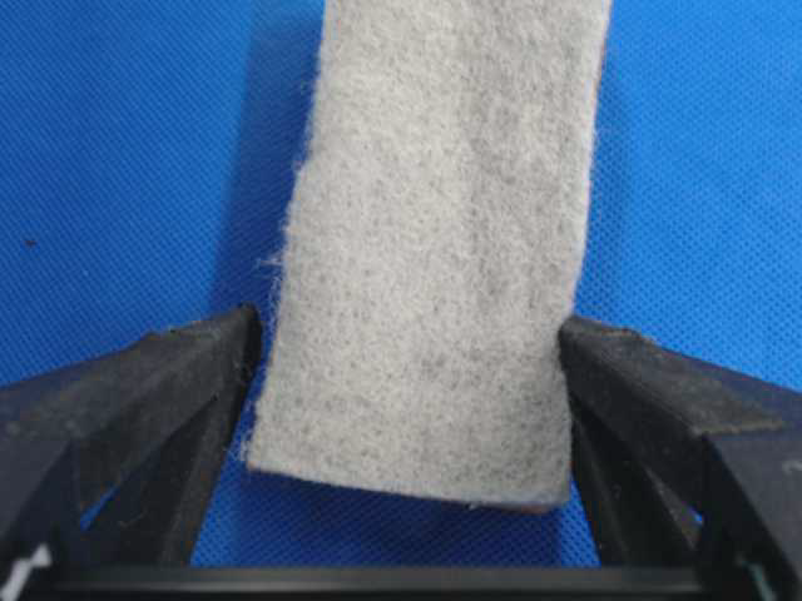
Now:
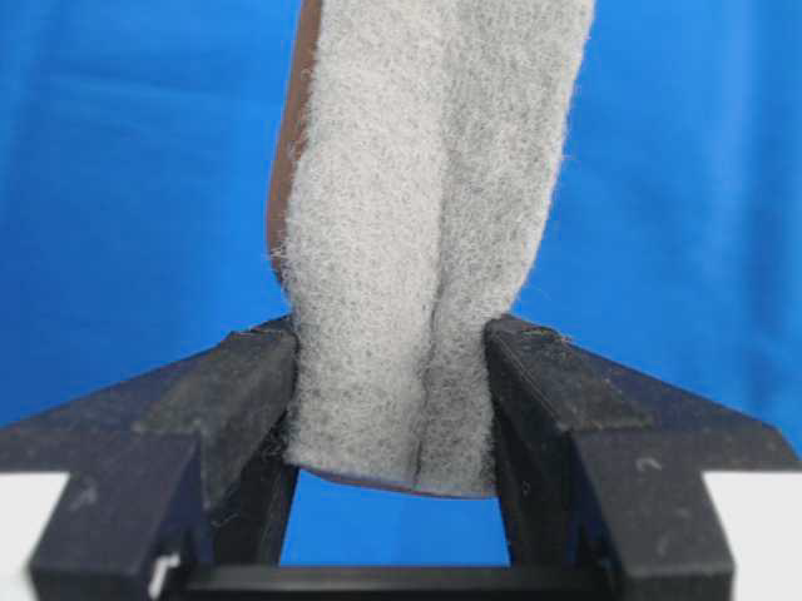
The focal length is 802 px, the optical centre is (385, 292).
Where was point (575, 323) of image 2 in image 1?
out of view
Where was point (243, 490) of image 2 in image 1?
on the gripper
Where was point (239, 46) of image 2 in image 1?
out of view
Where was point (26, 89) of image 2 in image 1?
out of view
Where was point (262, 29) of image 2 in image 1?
out of view
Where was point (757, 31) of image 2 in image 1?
out of view
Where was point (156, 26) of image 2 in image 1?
out of view
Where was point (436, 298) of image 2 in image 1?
moved
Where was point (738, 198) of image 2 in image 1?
out of view
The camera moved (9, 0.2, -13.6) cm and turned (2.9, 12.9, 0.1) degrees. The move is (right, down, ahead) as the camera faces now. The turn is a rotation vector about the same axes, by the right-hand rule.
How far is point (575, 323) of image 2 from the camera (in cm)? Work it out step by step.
Same point in image 1: out of view, so can't triangulate
Depth ≈ 29.4 cm
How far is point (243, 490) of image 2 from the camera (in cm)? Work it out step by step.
Same point in image 1: it moves with the camera, so can't triangulate
Depth ≈ 12.9 cm
